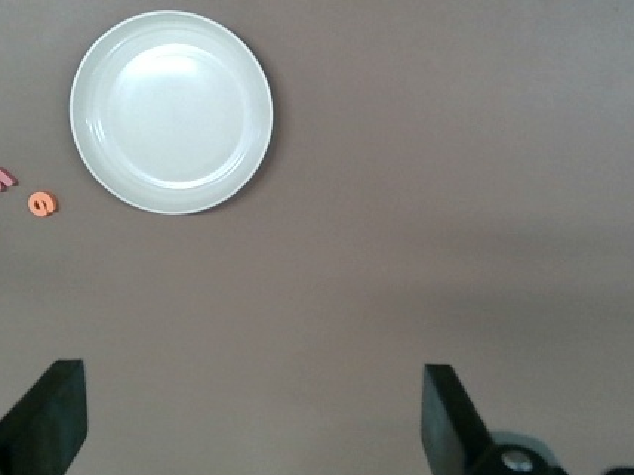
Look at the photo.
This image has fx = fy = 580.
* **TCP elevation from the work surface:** 17.0in
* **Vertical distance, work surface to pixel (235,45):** 0.9in
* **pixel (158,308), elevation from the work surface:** 0.0in
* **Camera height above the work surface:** 23.1in
